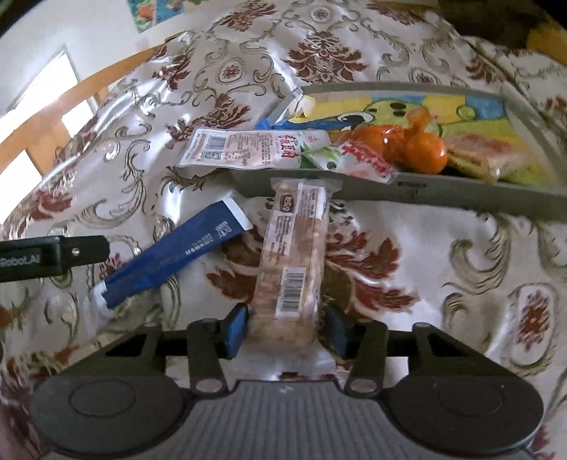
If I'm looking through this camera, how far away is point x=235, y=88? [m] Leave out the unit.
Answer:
0.419
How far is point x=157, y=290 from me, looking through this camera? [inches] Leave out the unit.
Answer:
7.6
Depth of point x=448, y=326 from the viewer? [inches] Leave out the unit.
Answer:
5.7
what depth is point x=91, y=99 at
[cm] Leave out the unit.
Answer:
45.1
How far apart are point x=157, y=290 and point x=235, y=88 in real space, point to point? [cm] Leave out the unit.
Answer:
39.8
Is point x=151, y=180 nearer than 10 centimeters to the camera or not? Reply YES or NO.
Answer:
NO
